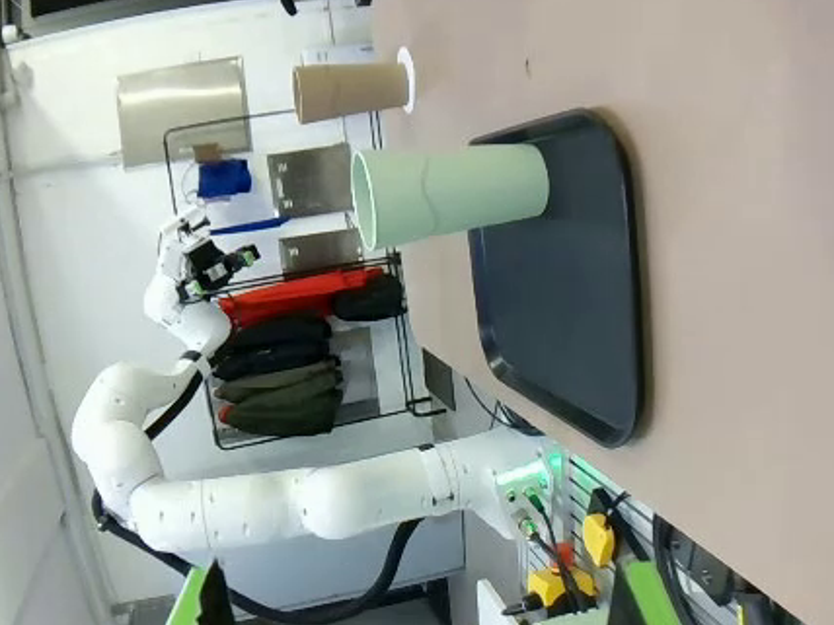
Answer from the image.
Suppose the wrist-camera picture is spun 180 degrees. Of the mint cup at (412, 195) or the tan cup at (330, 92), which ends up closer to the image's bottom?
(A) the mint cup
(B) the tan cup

B

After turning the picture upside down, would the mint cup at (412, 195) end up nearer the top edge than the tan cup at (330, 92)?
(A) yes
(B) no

A

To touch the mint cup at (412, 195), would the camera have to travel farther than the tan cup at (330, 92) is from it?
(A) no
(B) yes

A

